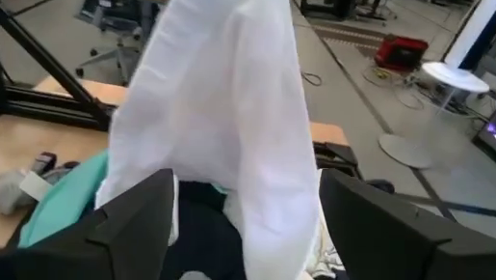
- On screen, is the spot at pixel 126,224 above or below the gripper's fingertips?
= Below.
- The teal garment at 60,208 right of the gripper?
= No.
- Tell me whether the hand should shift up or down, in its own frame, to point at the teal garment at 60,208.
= down
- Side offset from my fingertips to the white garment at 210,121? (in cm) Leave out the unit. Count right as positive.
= -1.5
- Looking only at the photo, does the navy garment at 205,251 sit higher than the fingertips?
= No.
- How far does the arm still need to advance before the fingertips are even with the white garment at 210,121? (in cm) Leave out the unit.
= 4.5
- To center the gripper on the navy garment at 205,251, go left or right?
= left
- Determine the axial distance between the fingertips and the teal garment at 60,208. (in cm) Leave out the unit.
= 20.6
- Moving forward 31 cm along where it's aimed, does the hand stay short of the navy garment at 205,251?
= No.
